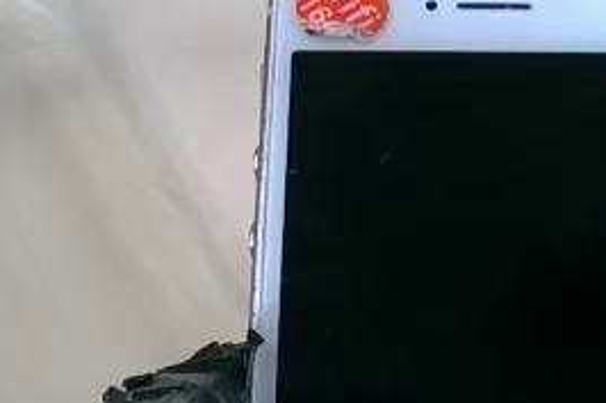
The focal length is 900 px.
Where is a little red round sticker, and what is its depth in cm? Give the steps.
Pixel: (342, 3)
Edge pixels: (297, 4), (388, 4)
Size in pixels = 388 - 297 = 91 px
Physical size ≈ 1.2 cm
Distance = focal length · physical size / size in pixels = 900 · 1.2 / 91 = 11.9 cm
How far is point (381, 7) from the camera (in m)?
0.118
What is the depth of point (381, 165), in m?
0.112
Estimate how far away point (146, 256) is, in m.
0.163
